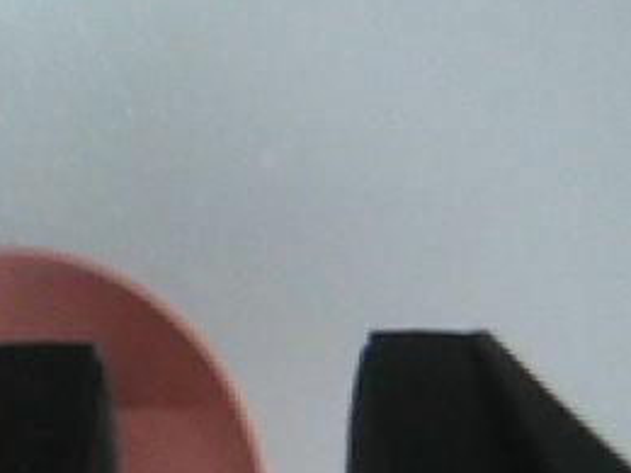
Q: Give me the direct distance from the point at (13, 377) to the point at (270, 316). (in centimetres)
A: 25.6 centimetres
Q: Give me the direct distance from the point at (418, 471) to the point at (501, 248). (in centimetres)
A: 27.9 centimetres
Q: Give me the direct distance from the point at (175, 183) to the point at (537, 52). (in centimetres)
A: 12.2 centimetres
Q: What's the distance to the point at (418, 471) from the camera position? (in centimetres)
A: The depth is 9.2 centimetres.
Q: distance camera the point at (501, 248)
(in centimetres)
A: The point at (501, 248) sits about 36.7 centimetres away.
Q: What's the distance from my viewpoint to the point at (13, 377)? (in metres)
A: Looks like 0.101 metres.
